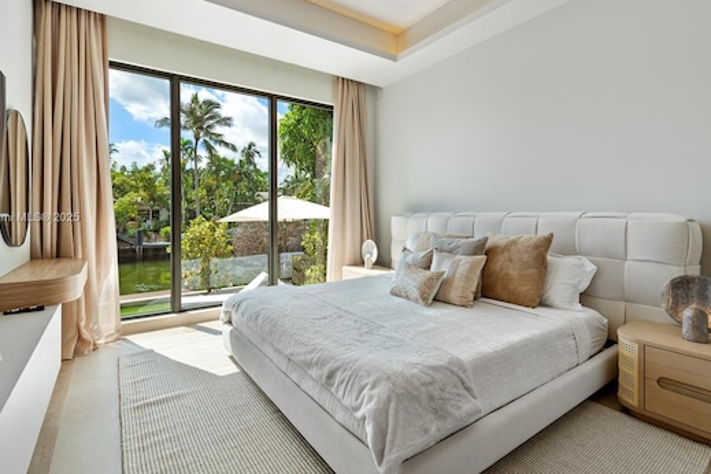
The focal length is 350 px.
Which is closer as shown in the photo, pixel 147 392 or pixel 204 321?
pixel 147 392

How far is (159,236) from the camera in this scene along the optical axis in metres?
3.38

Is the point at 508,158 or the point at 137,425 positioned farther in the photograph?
the point at 508,158

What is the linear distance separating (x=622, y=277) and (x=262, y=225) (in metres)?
3.35

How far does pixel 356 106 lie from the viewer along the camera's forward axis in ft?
14.5

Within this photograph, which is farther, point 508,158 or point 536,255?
point 508,158

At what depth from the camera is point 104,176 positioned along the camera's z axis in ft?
9.59

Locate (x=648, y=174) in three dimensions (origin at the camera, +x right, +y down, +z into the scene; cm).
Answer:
(198, -43, 242)

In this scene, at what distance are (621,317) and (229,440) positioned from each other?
8.22 ft

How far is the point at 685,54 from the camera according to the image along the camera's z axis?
221 cm

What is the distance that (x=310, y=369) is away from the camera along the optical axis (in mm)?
1604

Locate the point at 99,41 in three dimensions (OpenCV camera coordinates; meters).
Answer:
(-2.21, -1.68, 2.80)

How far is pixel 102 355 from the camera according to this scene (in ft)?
9.10

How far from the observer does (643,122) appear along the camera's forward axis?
2.40 metres

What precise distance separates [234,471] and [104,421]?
929 millimetres

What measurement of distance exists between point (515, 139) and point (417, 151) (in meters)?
1.23

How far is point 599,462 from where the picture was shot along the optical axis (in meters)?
1.69

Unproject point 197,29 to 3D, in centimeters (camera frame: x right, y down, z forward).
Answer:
(-138, -182, 287)

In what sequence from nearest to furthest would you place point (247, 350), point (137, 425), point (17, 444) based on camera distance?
point (17, 444) < point (137, 425) < point (247, 350)

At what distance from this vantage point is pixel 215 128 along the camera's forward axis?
3.63 meters

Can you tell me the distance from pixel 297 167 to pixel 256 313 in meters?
2.49

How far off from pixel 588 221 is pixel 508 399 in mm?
1552

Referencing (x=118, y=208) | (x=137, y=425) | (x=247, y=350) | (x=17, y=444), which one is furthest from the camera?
(x=118, y=208)
